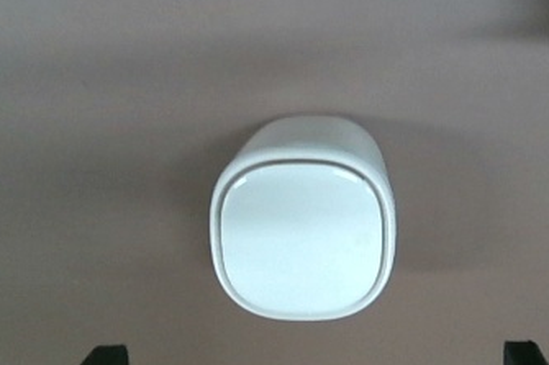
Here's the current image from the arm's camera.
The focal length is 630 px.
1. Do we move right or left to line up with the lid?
left
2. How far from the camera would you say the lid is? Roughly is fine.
45 centimeters
